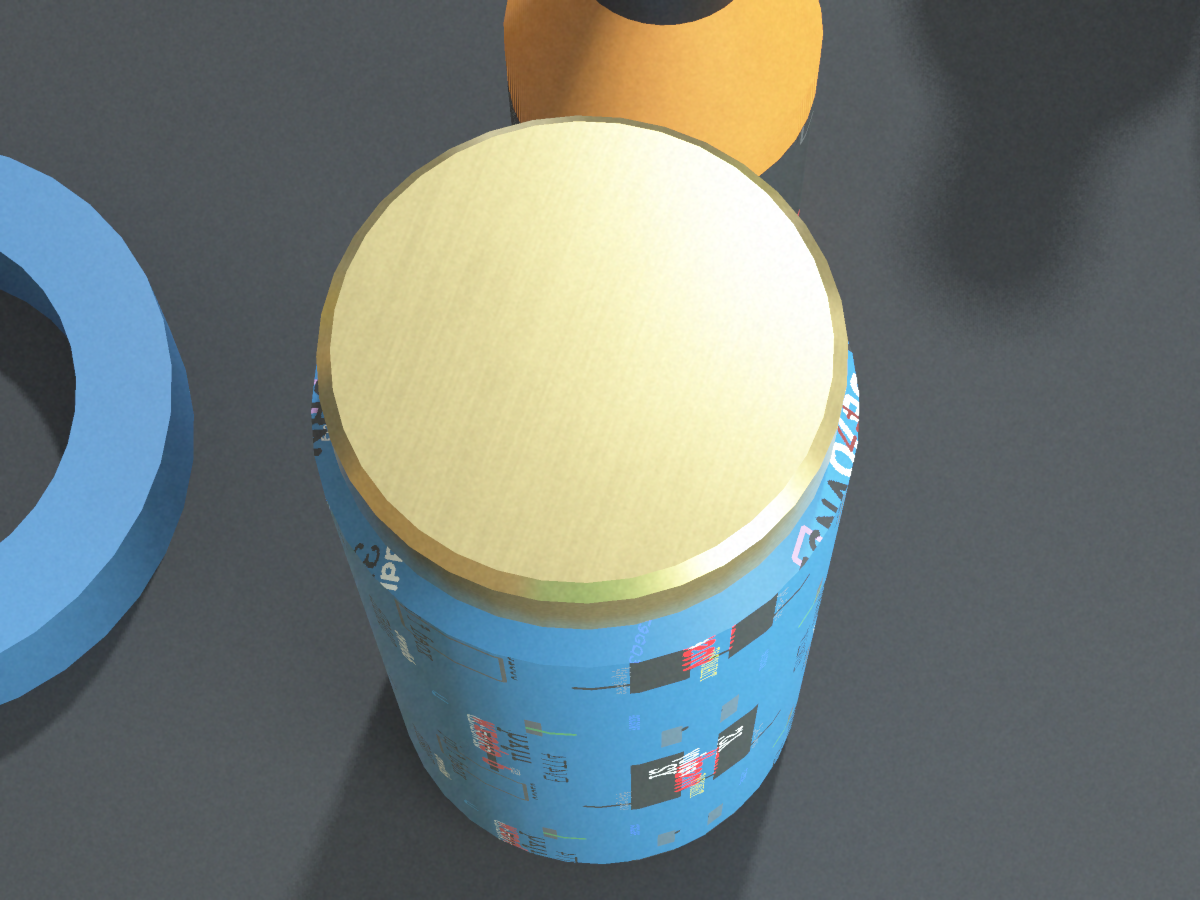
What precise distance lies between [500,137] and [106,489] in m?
0.150

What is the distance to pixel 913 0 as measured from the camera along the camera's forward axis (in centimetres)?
49.8

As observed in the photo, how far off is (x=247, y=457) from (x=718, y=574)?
0.185m

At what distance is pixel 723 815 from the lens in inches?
16.71

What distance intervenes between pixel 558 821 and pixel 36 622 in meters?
0.103

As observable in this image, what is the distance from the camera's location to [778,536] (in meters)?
0.304

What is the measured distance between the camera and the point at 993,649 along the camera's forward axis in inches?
17.57

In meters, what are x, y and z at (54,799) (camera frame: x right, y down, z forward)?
(-0.100, 0.064, 0.439)

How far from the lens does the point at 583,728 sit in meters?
0.339

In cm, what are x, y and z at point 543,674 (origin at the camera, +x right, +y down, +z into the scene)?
(-0.7, 3.0, 31.4)

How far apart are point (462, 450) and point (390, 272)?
0.027 metres

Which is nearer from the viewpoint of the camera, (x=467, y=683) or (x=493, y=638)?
(x=493, y=638)

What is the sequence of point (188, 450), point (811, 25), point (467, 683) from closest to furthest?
point (467, 683) < point (811, 25) < point (188, 450)

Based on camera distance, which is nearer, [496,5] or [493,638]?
[493,638]

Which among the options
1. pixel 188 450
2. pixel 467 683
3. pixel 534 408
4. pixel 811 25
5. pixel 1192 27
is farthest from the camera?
pixel 1192 27

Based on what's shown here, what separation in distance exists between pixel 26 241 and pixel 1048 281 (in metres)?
0.200

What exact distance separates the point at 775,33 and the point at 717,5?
1.8cm

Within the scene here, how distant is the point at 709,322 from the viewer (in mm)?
305

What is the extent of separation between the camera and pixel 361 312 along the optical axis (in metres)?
0.306

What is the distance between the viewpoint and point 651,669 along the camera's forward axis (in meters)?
0.314

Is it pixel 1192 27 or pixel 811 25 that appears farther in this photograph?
pixel 1192 27

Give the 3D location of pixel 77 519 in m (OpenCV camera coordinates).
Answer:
(-0.095, 0.013, 0.433)

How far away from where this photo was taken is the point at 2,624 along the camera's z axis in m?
0.426
